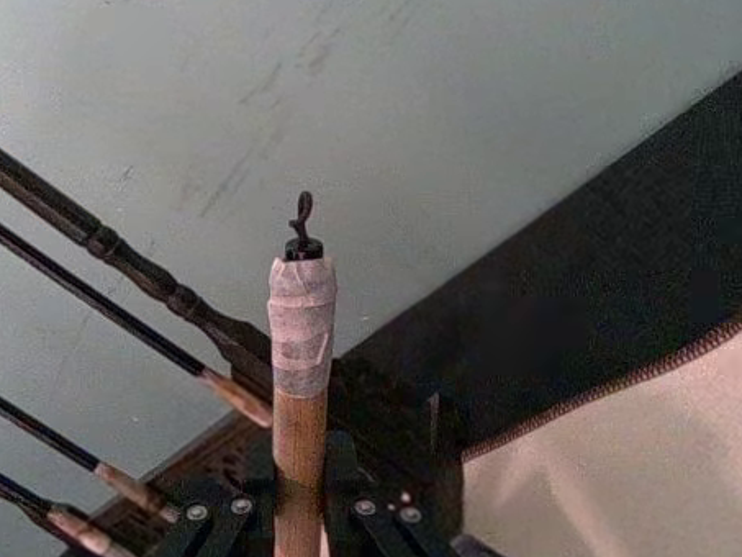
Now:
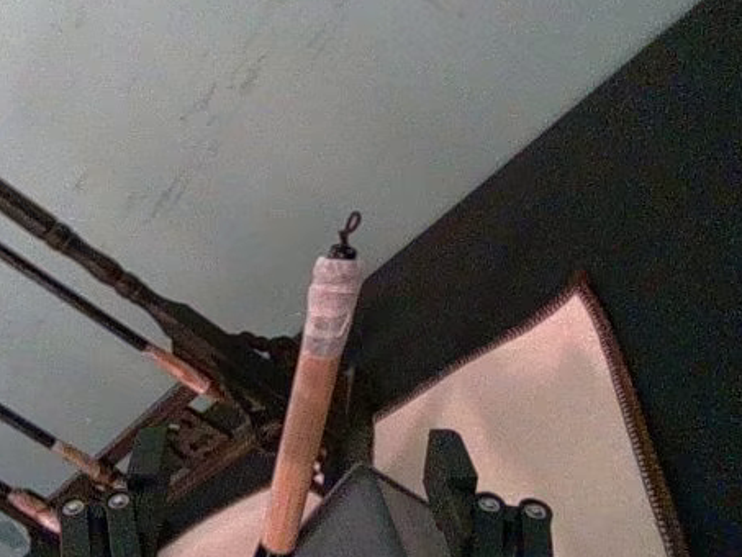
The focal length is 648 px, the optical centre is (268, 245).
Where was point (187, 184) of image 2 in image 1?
[246, 175]
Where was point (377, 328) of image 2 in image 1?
[461, 344]
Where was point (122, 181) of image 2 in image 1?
[174, 170]
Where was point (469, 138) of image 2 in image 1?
[577, 126]
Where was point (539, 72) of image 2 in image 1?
[672, 48]
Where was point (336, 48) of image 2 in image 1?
[424, 20]
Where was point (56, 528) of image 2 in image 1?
[99, 549]
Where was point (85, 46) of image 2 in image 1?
[136, 20]
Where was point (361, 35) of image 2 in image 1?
[454, 4]
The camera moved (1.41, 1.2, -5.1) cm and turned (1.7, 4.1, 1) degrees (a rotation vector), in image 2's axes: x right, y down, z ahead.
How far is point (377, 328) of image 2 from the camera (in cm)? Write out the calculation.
Same point in image 1: (461, 344)
Lens distortion: small
Without the rotation = (461, 344) rotated by (-1.7, -4.1, -1) degrees = (414, 359)
Parallax in x = 414 - 377 = 37 px
Pixels from centre = 414 - 268 = 146 px
Depth = (focal length * move right - pixels from centre * move ahead) / parallax = (648 * 1.41 - 146 * (-5.1)) / 37 = (913.68 - (-744.6)) / 37 = 1658.28 / 37 = 44.8 cm
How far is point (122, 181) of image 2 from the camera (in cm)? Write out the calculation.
Same point in image 1: (174, 170)
Lens distortion: small
Without the rotation = (174, 170) rotated by (-1.7, -4.1, -1) degrees = (125, 191)
Parallax in y = 191 - 181 = 10 px
Pixels from centre = 191 - 245 = -54 px
Depth = (focal length * move down - pixels from centre * move ahead) / parallax = (648 * 1.2 - (-54) * (-5.1)) / 10 = (777.6 - 275.4) / 10 = 502.2 / 10 = 50.2 cm
